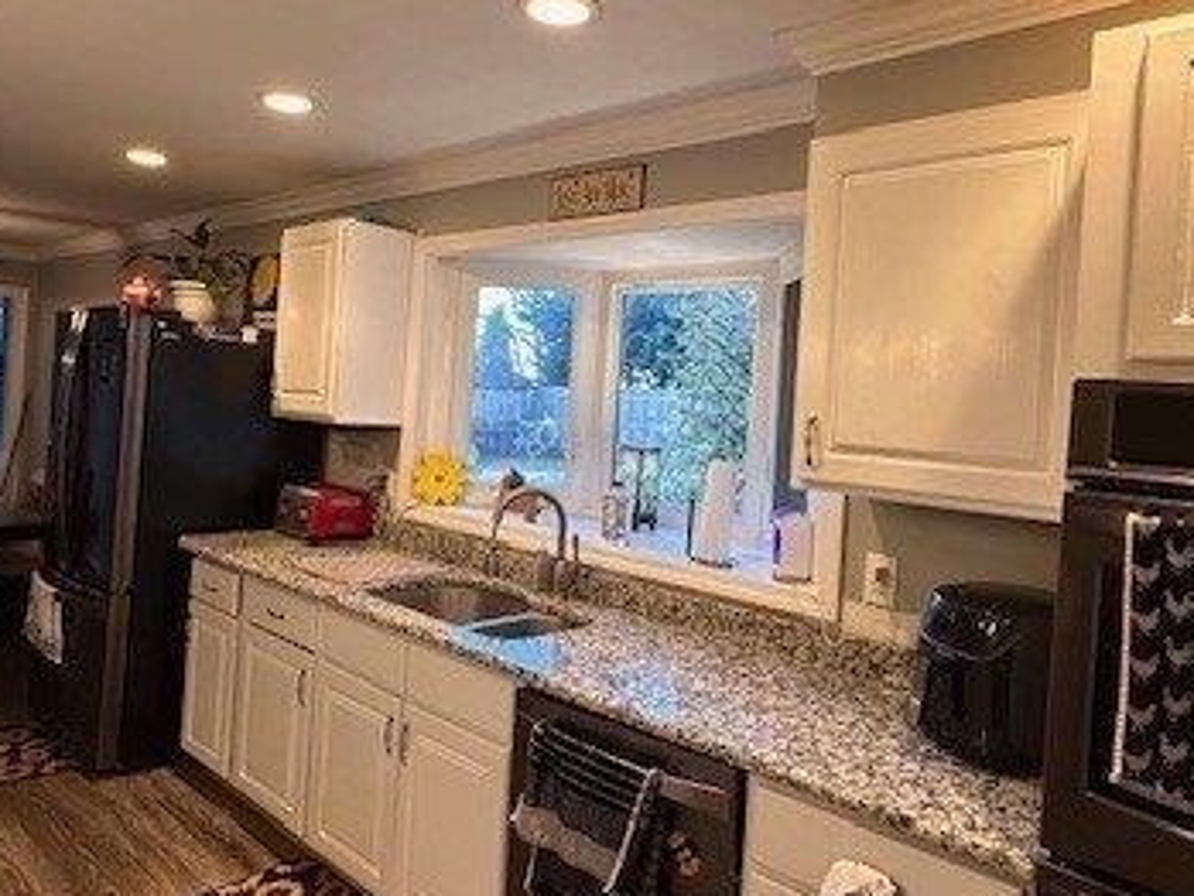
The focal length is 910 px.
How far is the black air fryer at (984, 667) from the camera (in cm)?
155.4
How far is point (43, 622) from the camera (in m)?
3.613
